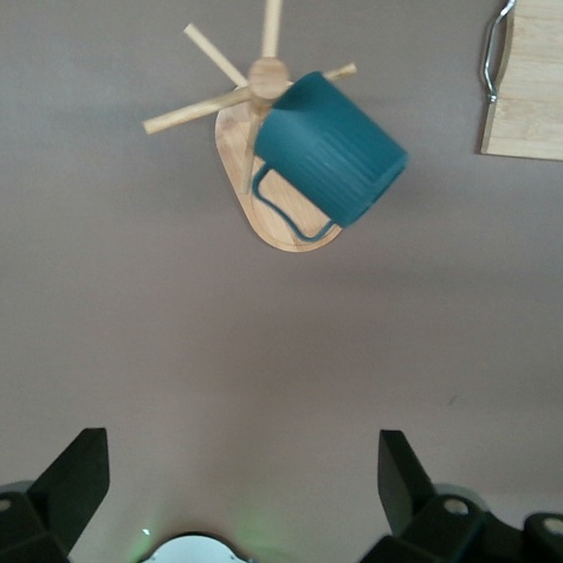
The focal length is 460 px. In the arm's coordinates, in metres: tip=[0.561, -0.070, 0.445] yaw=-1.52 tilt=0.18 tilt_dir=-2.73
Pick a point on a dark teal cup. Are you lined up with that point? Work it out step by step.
Dark teal cup: at (317, 140)
Where the gripper would land: (242, 244)
Error right in the picture ≈ 0.056 m
Error up in the picture ≈ 0.117 m
Picture right, in the arm's axes = (cos(yaw), sin(yaw)) = (cos(-1.52), sin(-1.52)) = (0.051, -0.999)
Picture up, in the arm's axes = (-sin(yaw), cos(yaw)) = (0.999, 0.051)
Move = error right · picture right + error up · picture up = 0.056 · (0.051, -0.999) + 0.117 · (0.999, 0.051) = (0.120, -0.050) m
Goal = tip + move = (0.561, -0.070) + (0.120, -0.050) = (0.681, -0.120) m
Length of the move = √(0.120² + (-0.050)²) = 0.130 m
Lined up (within 0.02 m)? 0.130 ≥ 0.02, so no
